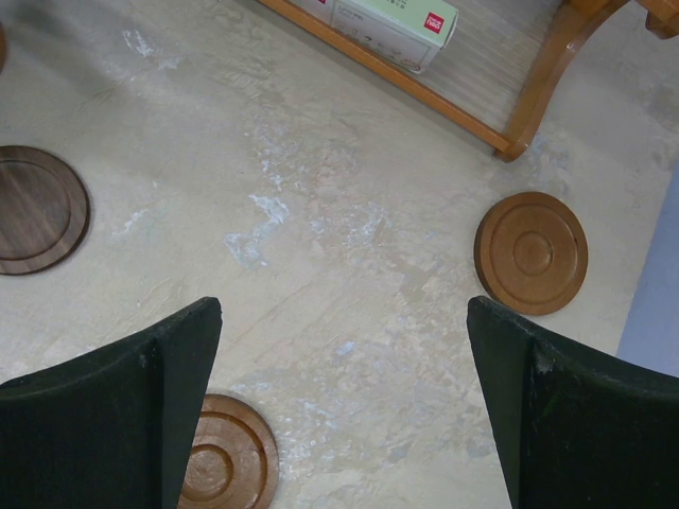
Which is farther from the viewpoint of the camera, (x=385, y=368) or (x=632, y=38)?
(x=632, y=38)

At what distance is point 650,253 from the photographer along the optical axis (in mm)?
407

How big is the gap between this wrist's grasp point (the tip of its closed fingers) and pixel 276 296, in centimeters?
18.4

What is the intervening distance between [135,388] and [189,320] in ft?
0.11

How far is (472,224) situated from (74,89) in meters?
0.33

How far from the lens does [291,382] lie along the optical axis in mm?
324

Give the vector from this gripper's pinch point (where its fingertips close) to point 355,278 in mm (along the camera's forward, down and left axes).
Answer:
(191, -1, -9)

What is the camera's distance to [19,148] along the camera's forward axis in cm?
28.7

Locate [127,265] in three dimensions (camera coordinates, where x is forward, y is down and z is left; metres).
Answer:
(0.303, 0.004, 0.160)

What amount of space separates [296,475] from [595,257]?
0.33m

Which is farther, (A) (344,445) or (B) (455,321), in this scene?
(B) (455,321)

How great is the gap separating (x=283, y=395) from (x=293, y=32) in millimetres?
292

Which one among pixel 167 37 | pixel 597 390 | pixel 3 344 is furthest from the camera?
pixel 167 37

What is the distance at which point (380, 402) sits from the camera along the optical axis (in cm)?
33.9

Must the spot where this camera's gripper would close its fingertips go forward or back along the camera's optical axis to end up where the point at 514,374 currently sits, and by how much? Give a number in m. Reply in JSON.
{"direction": "back", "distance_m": 0.041}

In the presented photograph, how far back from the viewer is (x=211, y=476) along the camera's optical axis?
303 millimetres

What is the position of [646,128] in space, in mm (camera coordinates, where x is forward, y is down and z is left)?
(415, -132, -303)

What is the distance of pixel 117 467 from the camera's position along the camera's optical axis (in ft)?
0.27

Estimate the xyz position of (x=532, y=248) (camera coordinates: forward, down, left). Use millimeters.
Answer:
(369, -10, -165)

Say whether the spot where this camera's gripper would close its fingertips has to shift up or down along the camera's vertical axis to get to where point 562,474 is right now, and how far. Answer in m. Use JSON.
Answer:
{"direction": "down", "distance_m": 0.028}

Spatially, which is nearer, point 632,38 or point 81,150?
point 81,150

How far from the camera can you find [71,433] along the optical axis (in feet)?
0.23

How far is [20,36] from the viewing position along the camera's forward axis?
295 mm

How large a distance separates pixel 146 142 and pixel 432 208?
233 millimetres

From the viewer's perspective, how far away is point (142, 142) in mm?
310

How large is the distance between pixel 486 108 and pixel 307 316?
244 millimetres

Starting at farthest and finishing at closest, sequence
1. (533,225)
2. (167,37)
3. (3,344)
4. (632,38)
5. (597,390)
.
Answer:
(632,38) → (533,225) → (167,37) → (3,344) → (597,390)
